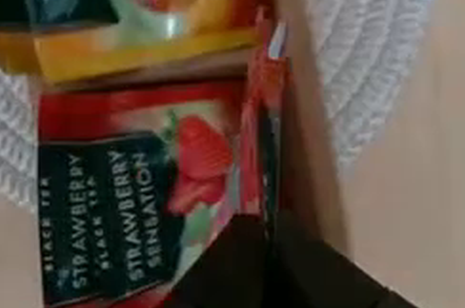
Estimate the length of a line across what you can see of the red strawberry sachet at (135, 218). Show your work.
Actual size ≈ 5.0 cm
Edge pixels: (39, 218), (216, 218)
Size in pixels = 216 - 39 = 177 px
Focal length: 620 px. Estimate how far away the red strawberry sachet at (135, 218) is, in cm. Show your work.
Distance = focal length * actual size / size in pixels = 620 * 5.0 / 177 = 17.5 cm
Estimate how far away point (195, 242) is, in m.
0.176
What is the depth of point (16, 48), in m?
0.154
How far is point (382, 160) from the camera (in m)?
0.228
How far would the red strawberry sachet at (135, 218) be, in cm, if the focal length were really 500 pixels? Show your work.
Distance = focal length * actual size / size in pixels = 500 * 5.0 / 177 = 14.1 cm
